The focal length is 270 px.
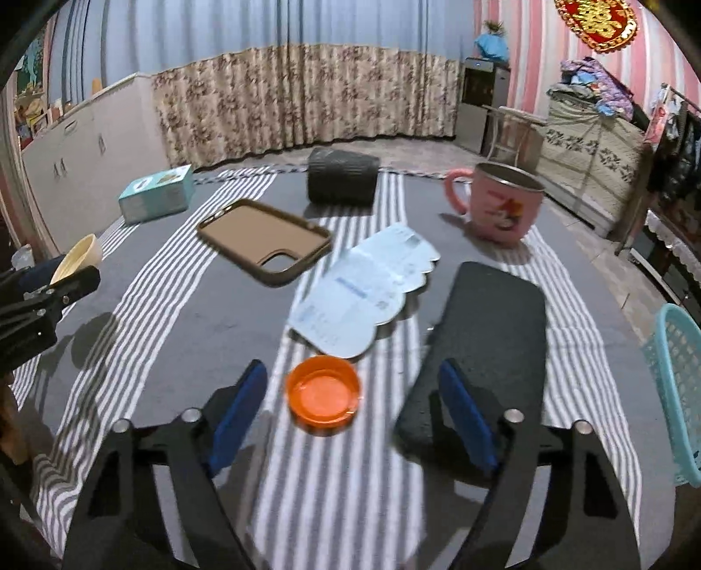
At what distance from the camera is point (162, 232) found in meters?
0.265

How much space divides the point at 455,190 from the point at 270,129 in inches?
81.00

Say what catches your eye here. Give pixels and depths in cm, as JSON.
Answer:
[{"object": "pink mug", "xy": [504, 206], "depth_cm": 20.9}, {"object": "black case", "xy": [483, 347], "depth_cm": 14.3}, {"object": "teal box", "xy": [156, 193], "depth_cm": 27.5}, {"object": "pale blue paper wrapper", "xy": [366, 289], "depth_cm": 17.4}, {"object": "brown phone case", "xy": [263, 239], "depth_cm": 24.1}, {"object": "orange cap", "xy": [323, 394], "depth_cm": 13.8}]

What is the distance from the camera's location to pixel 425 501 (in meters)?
0.095

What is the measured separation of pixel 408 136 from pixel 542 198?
2.764 m

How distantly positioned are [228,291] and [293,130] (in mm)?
2211

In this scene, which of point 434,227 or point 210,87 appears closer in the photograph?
point 434,227

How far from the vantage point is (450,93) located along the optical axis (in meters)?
2.094

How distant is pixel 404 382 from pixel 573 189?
2.086 m

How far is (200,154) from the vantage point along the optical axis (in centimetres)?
170.7

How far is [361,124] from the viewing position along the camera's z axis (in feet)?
7.062

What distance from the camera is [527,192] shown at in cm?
19.2

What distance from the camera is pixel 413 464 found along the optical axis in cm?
11.0

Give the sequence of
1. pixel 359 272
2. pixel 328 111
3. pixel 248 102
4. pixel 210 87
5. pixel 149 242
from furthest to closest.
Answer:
pixel 328 111 → pixel 248 102 → pixel 210 87 → pixel 149 242 → pixel 359 272

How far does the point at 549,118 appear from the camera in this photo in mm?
1278

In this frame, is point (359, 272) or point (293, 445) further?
point (359, 272)

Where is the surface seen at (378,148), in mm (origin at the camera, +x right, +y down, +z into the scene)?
(227, -1185, 2082)

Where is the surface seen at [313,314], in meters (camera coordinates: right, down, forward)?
(-0.023, 0.016, 0.167)
